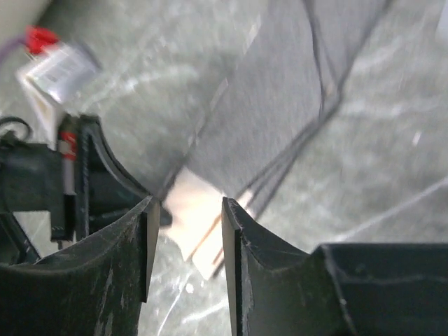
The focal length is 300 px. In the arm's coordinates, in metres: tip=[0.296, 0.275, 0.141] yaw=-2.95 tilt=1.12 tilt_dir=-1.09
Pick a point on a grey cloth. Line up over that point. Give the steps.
Grey cloth: pixel (278, 103)
Going straight down, the gripper lands at: (272, 211)
Offset right in the picture ≈ 0.010 m
Offset up in the picture ≈ 0.094 m
Picture right, in the arm's axes = (cos(yaw), sin(yaw)) = (cos(-2.95), sin(-2.95)) = (-0.982, -0.190)
Picture up, in the arm's axes = (-sin(yaw), cos(yaw)) = (0.190, -0.982)
Move = offset right × picture right + offset up × picture up = 0.010 × (-0.982, -0.190) + 0.094 × (0.190, -0.982) = (0.008, -0.094) m
Target = tip + move = (0.296, 0.275) + (0.008, -0.094) = (0.304, 0.181) m
Distance to move = √(0.008² + (-0.094)²) = 0.094 m
Already lined up (within 0.02 m)? 0.094 ≥ 0.02, so no
